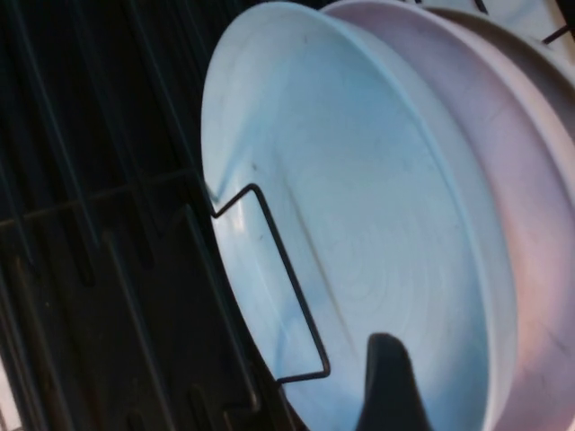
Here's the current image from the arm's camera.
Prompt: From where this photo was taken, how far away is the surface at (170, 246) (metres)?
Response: 0.325 metres

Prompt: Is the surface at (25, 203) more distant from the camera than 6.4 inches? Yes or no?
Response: yes

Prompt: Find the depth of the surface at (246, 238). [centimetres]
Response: 31.8 centimetres

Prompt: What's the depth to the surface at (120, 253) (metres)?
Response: 0.315 metres

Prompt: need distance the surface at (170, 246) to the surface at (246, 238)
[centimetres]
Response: 4.7 centimetres

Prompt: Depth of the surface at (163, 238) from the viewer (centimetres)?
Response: 32.5 centimetres

